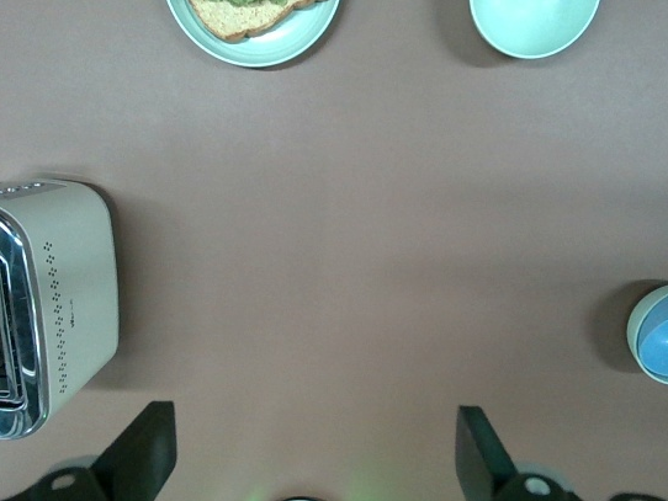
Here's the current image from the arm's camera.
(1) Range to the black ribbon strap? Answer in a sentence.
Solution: I can't answer that: there isn't a black ribbon strap in the photo.
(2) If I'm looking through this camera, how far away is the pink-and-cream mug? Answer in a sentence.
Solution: The camera can't see the pink-and-cream mug from here.
(3) Check whether the camera can see a green bowl.
Solution: Yes.
